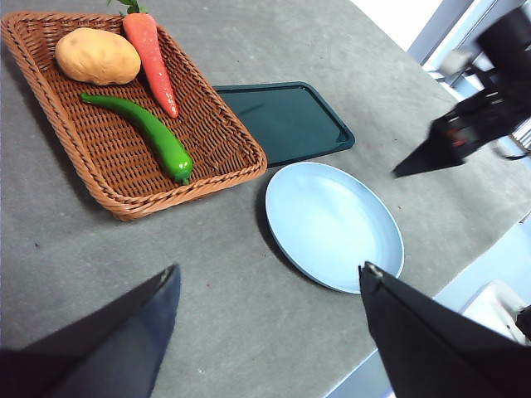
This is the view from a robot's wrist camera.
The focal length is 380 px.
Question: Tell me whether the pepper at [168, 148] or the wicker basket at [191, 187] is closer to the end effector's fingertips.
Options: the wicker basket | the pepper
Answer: the wicker basket

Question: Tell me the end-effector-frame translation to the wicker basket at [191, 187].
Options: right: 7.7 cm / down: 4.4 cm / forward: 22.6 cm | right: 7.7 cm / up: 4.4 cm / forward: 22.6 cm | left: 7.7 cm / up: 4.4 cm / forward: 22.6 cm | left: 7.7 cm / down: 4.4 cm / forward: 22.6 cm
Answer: left: 7.7 cm / down: 4.4 cm / forward: 22.6 cm

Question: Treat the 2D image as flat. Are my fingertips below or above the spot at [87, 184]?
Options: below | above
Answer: below

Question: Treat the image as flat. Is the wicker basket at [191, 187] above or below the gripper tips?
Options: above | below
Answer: above

